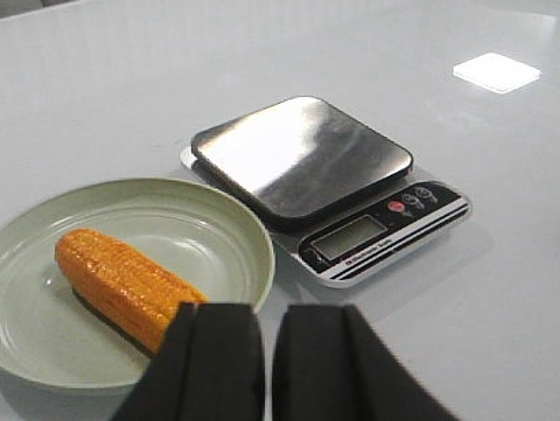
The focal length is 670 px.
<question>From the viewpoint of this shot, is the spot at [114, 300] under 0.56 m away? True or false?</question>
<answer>True</answer>
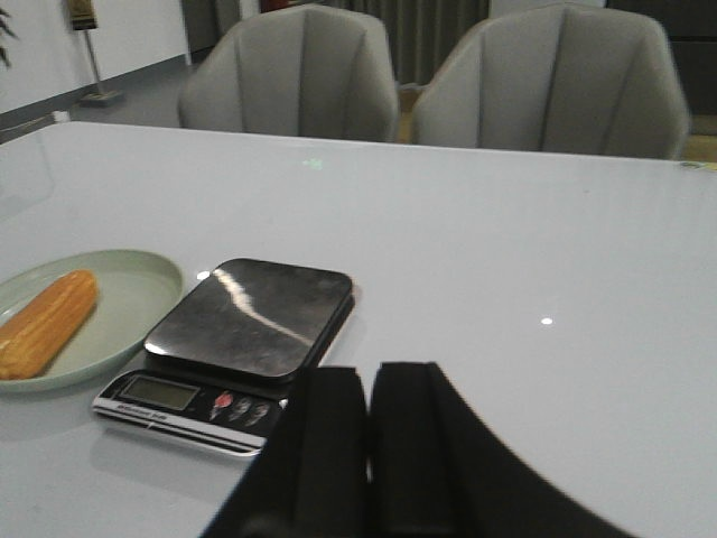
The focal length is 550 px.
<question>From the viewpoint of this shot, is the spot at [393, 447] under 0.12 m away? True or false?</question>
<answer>True</answer>
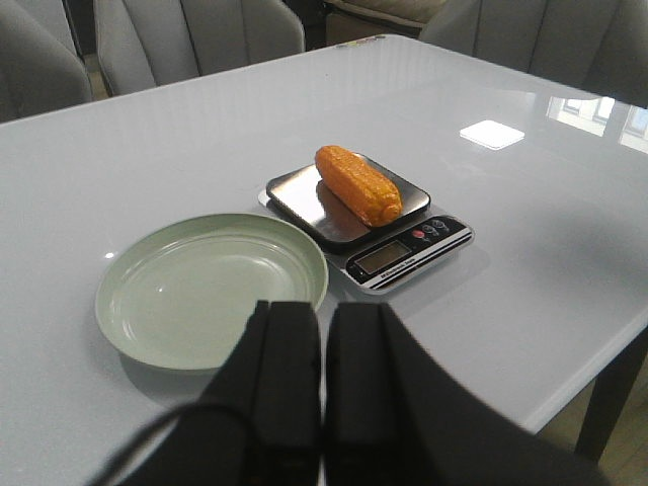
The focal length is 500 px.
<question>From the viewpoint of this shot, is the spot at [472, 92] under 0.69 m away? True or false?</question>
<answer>False</answer>
